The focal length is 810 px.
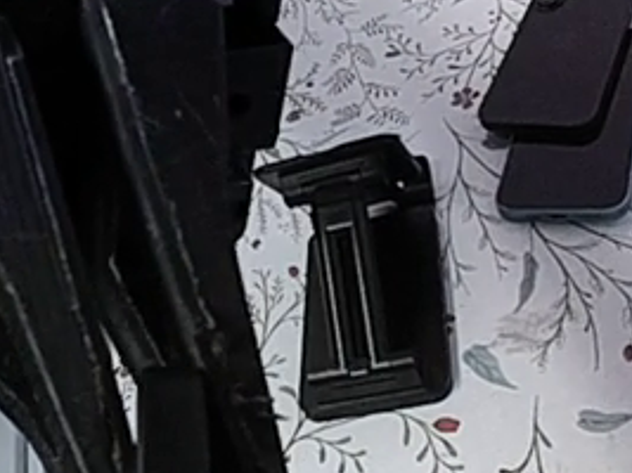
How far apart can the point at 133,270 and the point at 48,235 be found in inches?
0.52

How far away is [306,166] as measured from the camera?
366mm

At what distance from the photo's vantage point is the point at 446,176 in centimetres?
44.1

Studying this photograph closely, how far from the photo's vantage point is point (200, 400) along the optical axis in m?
0.093

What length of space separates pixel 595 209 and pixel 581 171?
0.028 meters

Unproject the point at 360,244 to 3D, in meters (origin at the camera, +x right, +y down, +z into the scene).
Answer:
(0.020, 0.004, 0.355)

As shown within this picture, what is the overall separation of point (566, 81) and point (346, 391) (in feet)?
0.702

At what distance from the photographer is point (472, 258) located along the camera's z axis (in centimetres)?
39.6

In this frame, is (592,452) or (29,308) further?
(592,452)

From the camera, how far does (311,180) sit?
36.6cm

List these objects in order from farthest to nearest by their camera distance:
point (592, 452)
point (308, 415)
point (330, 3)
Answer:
point (330, 3)
point (308, 415)
point (592, 452)

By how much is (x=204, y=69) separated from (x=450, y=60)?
1.370 feet

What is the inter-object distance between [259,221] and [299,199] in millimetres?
103

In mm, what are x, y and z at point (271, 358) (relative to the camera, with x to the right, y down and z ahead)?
(-22, 60, 398)

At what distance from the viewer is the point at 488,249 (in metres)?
0.395

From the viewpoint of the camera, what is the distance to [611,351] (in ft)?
1.089

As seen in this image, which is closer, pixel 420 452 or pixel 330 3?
pixel 420 452

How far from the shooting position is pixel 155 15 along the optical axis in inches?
4.64

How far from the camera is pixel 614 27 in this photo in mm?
445

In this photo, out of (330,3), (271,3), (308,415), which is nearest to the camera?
(271,3)

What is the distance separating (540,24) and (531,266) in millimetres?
177

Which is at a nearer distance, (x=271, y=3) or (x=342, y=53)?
(x=271, y=3)

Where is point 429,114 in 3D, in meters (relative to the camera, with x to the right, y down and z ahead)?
(0.069, -0.073, 0.480)
